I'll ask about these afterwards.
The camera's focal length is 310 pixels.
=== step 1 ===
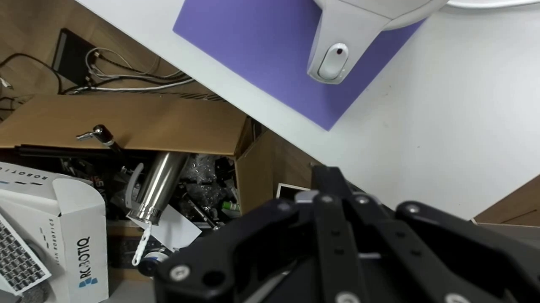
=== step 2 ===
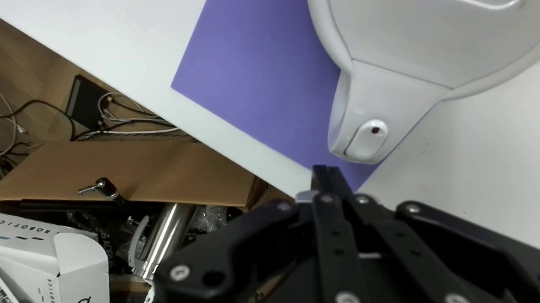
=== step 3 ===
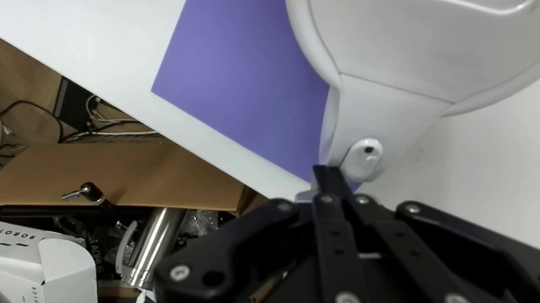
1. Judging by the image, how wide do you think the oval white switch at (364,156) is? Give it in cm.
1.8
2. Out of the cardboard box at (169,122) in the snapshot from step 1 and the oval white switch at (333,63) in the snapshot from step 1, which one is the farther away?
cardboard box
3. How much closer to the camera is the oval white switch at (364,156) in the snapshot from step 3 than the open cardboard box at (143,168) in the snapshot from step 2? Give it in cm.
70.7
